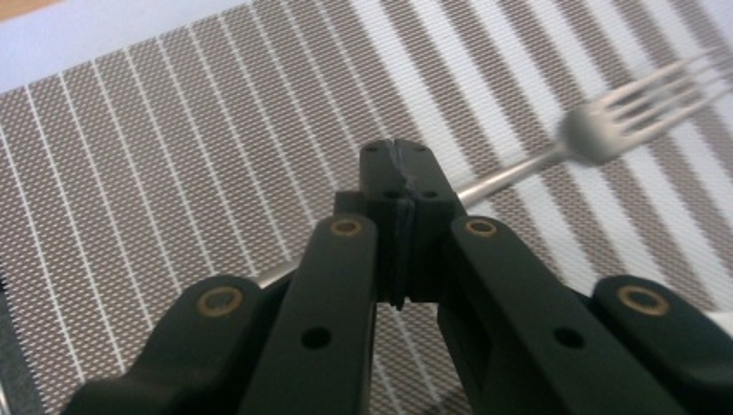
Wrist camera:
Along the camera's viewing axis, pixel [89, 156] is 0.136 meters out.
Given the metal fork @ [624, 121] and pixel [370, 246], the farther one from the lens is the metal fork @ [624, 121].
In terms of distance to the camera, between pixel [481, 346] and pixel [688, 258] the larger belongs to pixel [688, 258].
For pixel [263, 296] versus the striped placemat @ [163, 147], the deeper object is the striped placemat @ [163, 147].
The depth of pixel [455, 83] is 0.147 meters.
